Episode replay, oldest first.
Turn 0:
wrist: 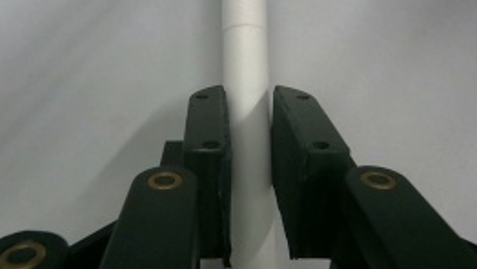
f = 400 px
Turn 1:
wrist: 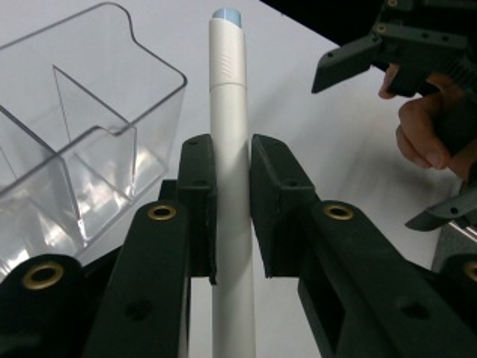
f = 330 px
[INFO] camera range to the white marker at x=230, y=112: 10.2 cm.
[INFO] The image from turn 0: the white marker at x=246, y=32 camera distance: 10.5 cm.
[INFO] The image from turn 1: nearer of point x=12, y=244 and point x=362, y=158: Point x=12, y=244.
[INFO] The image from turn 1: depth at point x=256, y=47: 35.8 cm.
